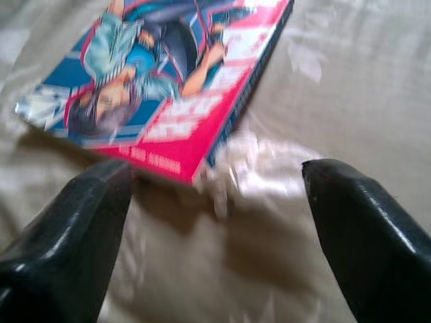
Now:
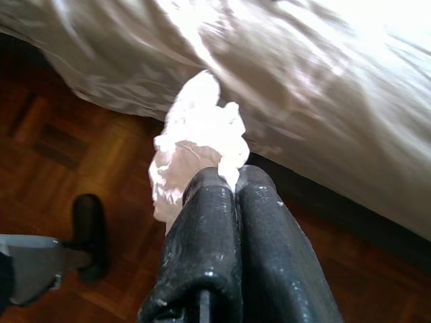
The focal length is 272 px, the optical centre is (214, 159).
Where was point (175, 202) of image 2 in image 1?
moved
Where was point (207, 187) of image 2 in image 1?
moved
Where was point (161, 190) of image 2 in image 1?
moved
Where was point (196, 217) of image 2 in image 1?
on the gripper
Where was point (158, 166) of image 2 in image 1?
moved
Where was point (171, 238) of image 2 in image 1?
on the gripper
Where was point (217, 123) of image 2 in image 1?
moved
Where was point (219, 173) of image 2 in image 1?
moved
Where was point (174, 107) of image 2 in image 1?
moved
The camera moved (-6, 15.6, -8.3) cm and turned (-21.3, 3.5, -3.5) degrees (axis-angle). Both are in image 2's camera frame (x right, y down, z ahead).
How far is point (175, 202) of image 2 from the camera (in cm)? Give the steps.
Match in image 1: it moved, so can't triangulate
Depth ≈ 11.8 cm
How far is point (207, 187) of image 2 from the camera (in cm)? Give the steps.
Match in image 1: it moved, so can't triangulate
Depth ≈ 6.9 cm
